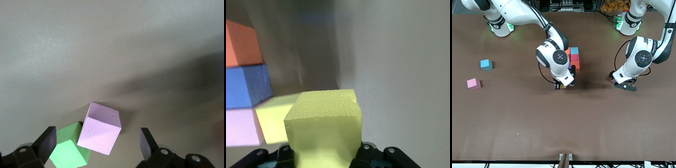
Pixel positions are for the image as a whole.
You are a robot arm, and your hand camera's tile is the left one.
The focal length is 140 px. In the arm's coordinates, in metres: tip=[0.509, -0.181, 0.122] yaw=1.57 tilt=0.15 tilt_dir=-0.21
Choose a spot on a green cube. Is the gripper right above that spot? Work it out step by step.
Green cube: pixel (70, 148)
Going straight down, the gripper lands at: (104, 97)
Error right in the image ≈ -0.059 m
Error up in the image ≈ -0.075 m
Image right, in the arm's axes = (cos(yaw), sin(yaw)) = (cos(1.57), sin(1.57)) = (0.001, 1.000)
Image up, in the arm's axes = (-sin(yaw), cos(yaw)) = (-1.000, 0.001)
Move = error right × image right + error up × image up = -0.059 × (0.001, 1.000) + (-0.075) × (-1.000, 0.001) = (0.075, -0.059) m
New position = tip + move = (0.509, -0.181) + (0.075, -0.059) = (0.584, -0.240) m
Distance to move = √(0.075² + (-0.059)²) = 0.095 m
Lined up (within 0.02 m)? 0.095 ≥ 0.02, so no
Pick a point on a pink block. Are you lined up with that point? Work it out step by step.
Pink block: pixel (99, 129)
Going straight down, the gripper lands at: (104, 97)
Error right in the image ≈ -0.005 m
Error up in the image ≈ -0.033 m
Image right, in the arm's axes = (cos(yaw), sin(yaw)) = (cos(1.57), sin(1.57)) = (0.001, 1.000)
Image up, in the arm's axes = (-sin(yaw), cos(yaw)) = (-1.000, 0.001)
Move = error right × image right + error up × image up = -0.005 × (0.001, 1.000) + (-0.033) × (-1.000, 0.001) = (0.033, -0.005) m
New position = tip + move = (0.509, -0.181) + (0.033, -0.005) = (0.542, -0.186) m
Distance to move = √(0.033² + (-0.005)²) = 0.033 m
Lined up (within 0.02 m)? 0.033 ≥ 0.02, so no
